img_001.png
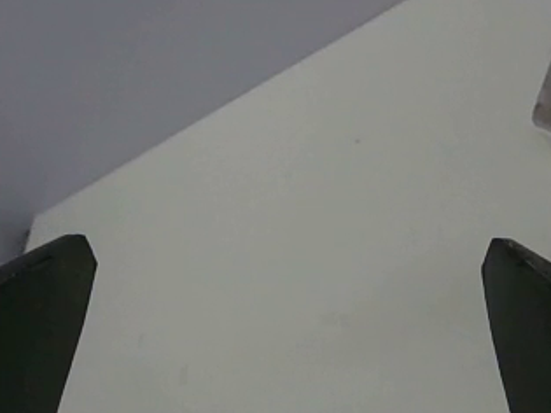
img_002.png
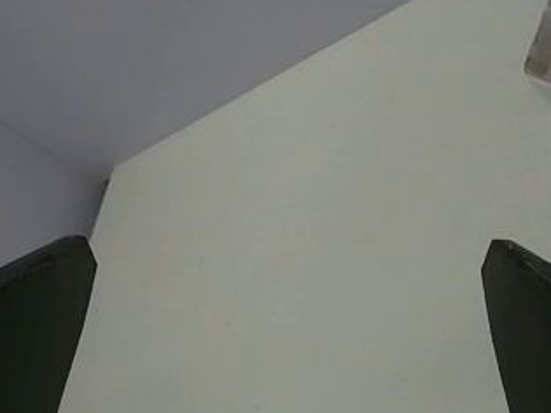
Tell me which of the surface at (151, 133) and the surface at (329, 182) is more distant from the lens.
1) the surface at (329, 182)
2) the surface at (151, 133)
2) the surface at (151, 133)
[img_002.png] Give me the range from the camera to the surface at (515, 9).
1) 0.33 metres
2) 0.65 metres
2) 0.65 metres
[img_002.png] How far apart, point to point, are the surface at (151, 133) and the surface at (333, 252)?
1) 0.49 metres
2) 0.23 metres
1) 0.49 metres
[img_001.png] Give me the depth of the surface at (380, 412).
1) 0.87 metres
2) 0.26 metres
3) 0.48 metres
3) 0.48 metres
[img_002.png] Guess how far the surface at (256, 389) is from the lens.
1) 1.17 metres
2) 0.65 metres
2) 0.65 metres
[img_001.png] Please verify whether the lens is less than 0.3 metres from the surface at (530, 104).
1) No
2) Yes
1) No
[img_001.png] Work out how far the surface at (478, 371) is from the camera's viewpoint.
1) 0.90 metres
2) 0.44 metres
2) 0.44 metres
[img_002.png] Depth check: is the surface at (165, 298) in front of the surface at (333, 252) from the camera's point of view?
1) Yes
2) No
2) No
